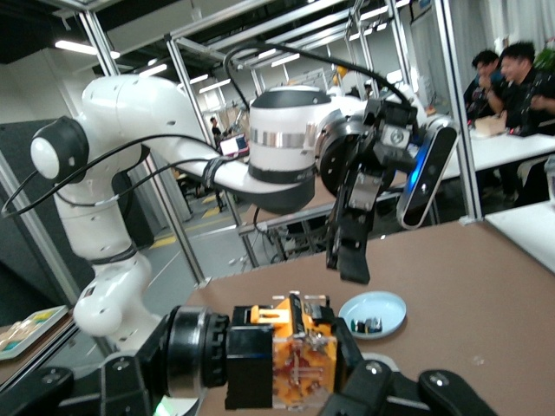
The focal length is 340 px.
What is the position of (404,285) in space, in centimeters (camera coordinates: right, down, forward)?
(38.4, 23.5, 102.9)

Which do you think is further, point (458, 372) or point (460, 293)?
point (460, 293)

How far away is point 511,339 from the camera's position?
2.382 feet

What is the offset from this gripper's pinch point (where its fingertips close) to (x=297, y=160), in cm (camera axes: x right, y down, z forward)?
(3.3, -11.8, 24.2)

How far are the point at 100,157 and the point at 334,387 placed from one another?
0.513m

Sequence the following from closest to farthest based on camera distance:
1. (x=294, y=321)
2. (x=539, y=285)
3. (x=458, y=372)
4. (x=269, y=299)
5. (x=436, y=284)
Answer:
(x=294, y=321)
(x=458, y=372)
(x=539, y=285)
(x=436, y=284)
(x=269, y=299)

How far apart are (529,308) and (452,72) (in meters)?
0.761

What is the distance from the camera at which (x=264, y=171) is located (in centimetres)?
42.4

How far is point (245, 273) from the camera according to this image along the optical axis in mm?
1460

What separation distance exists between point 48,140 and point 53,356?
1321 millimetres

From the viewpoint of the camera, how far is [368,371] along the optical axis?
0.357ft

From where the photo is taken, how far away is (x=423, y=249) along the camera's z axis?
1.192m

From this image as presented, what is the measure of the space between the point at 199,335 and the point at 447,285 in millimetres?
997

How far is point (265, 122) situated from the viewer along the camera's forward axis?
39.1cm

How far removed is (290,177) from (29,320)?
1.785m

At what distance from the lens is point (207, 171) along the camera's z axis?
1.551 feet

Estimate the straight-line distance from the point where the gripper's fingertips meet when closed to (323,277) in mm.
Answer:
1086

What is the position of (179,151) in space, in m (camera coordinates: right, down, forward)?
(-0.151, -0.087, 0.503)

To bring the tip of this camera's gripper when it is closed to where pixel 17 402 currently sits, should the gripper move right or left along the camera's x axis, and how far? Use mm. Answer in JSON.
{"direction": "left", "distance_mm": 63}

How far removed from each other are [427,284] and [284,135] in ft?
2.650

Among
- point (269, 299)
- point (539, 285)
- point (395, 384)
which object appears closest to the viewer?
point (395, 384)

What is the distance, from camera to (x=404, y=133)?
323 millimetres

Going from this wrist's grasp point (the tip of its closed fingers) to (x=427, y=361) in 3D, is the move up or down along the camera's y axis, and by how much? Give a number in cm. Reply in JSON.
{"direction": "down", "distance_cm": 28.0}

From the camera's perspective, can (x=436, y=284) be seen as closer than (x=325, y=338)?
No

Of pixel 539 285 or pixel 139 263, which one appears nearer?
pixel 139 263

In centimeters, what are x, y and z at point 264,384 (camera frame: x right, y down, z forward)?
(-0.5, 6.5, 12.4)

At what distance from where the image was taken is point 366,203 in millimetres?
358
